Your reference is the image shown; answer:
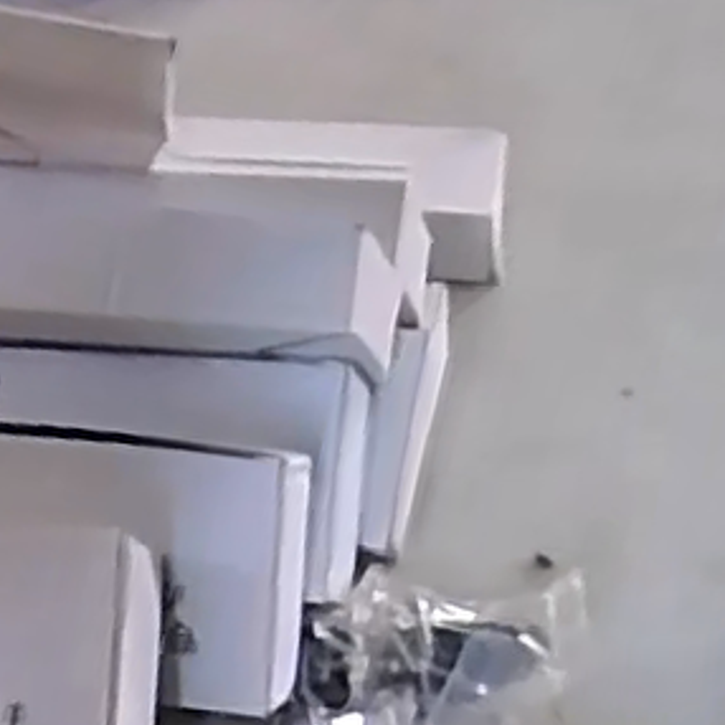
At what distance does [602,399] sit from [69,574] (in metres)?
0.329

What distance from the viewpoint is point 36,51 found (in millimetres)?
543

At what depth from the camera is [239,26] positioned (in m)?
1.115

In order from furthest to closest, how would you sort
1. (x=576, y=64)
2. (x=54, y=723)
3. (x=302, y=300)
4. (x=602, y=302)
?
1. (x=576, y=64)
2. (x=602, y=302)
3. (x=302, y=300)
4. (x=54, y=723)

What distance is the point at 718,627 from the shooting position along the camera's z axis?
585mm

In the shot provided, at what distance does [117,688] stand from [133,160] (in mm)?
231

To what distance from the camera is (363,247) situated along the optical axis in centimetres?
52.3

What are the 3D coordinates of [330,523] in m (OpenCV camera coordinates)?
(-0.012, 0.060, 0.566)

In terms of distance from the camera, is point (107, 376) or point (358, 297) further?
point (107, 376)

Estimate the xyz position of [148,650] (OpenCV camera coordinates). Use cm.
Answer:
(-6.9, 9.2, 48.5)

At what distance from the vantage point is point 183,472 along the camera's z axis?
52.3 centimetres

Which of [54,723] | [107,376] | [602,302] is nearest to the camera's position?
[54,723]

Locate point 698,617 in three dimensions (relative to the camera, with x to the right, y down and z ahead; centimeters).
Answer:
(13.1, 9.9, 59.1)

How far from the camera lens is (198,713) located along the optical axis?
21.00 inches

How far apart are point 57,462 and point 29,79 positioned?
0.448 ft

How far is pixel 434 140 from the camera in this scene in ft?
2.696

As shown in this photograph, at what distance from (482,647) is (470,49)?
0.658 meters

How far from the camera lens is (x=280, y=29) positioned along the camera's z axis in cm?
111.9

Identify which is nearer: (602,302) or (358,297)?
(358,297)

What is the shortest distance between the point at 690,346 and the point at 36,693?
0.402 metres

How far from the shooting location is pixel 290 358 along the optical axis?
565mm

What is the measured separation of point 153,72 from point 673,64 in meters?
0.653

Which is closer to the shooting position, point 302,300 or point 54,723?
point 54,723
